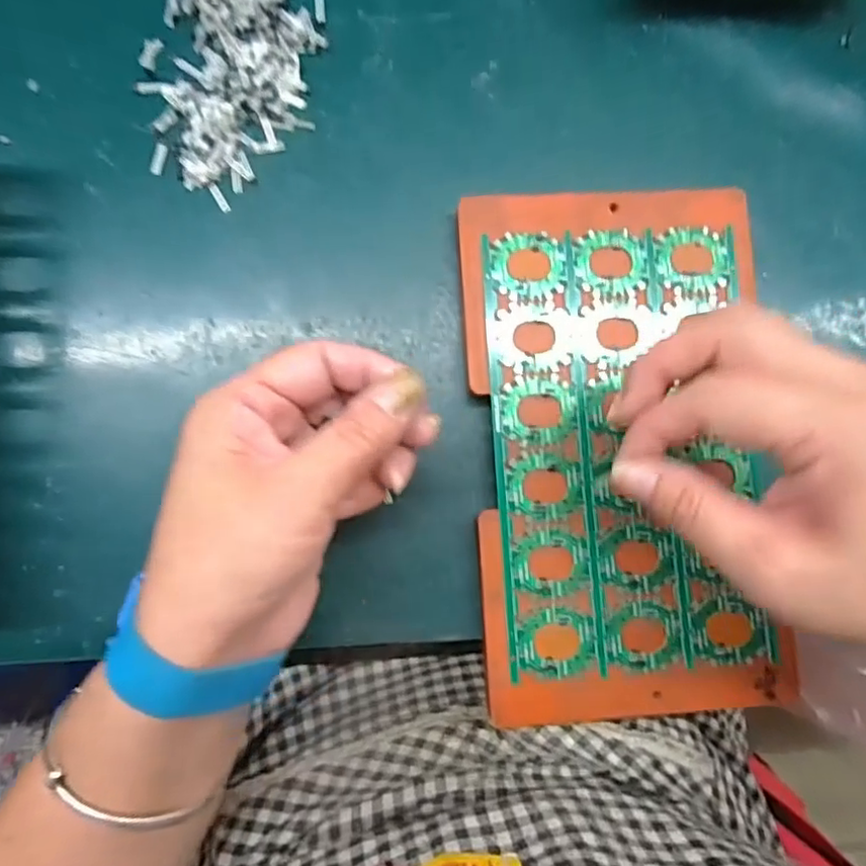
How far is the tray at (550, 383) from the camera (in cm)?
28.7
